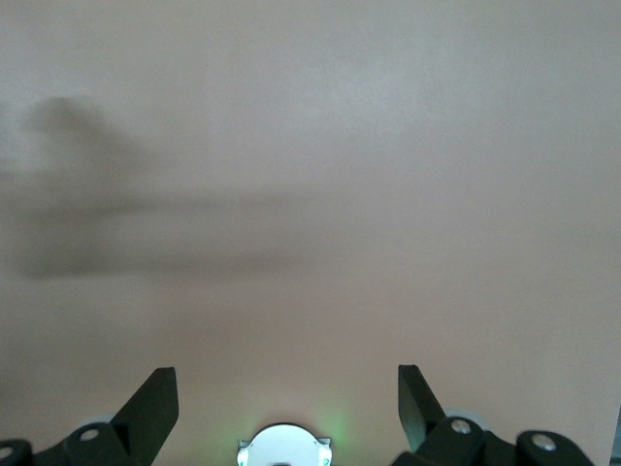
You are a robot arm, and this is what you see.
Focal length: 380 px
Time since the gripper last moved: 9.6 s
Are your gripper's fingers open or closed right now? Open, with a wide gap.
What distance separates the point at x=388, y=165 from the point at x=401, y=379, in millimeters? ~514 mm
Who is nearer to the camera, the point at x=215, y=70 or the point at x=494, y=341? The point at x=215, y=70
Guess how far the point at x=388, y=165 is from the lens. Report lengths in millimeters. ~623 mm
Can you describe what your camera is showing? Two black gripper fingers and a rounded white part poke in from the bottom edge, in front of a plain greyish-beige surface with a blurry shadow on the left and a faint green glow near the white part.
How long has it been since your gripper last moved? 9.6 seconds
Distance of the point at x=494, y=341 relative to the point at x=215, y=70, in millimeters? ~690 mm
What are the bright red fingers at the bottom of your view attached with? They're black, not red; round metal fasteners are visible.
